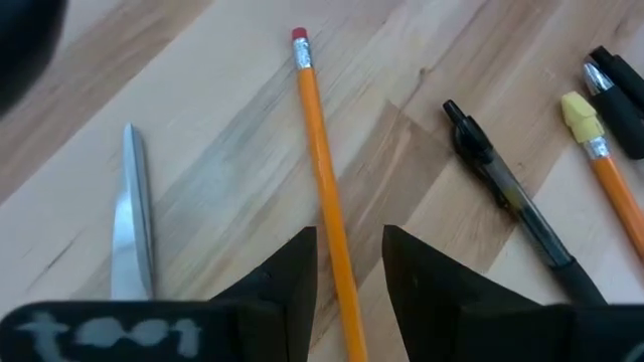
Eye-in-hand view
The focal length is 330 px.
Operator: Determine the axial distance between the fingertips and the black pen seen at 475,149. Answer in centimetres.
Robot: ~4.4 centimetres
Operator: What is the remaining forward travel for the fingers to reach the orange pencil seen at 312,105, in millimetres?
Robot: ~45 millimetres
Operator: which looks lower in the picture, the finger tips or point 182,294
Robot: point 182,294
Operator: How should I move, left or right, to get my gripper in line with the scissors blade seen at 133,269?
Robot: left
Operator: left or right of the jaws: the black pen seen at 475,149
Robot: right
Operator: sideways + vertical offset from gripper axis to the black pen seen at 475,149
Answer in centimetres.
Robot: 5.7 centimetres to the right / 2.1 centimetres up
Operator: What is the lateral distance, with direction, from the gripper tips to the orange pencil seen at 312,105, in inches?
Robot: 0.6 inches to the left
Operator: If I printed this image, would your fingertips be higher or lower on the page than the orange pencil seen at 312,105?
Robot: lower
